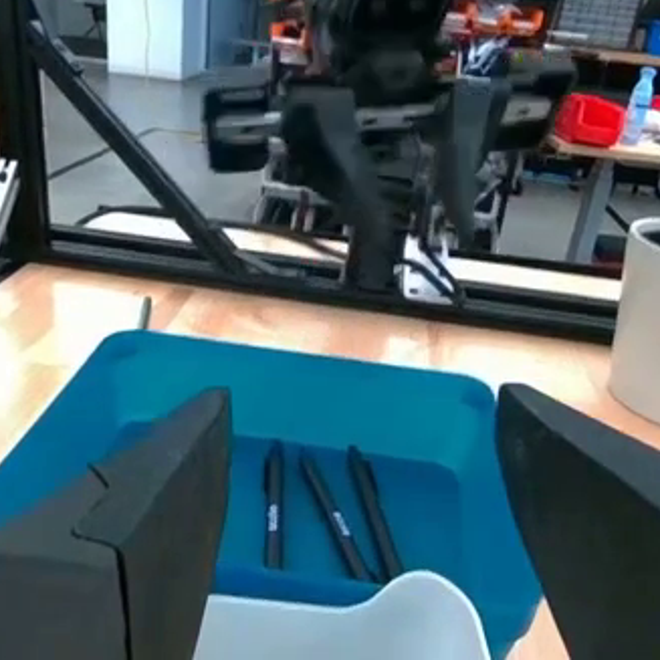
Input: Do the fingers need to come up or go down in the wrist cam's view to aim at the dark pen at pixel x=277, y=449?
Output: Down.
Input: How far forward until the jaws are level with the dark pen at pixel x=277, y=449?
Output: ~10.7 in.
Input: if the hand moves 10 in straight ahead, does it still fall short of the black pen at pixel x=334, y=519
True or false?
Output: False.
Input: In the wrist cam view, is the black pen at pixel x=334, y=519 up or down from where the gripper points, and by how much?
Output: Down by 7.7 in.
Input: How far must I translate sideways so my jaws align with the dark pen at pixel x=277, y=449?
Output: Left by 1.0 in.
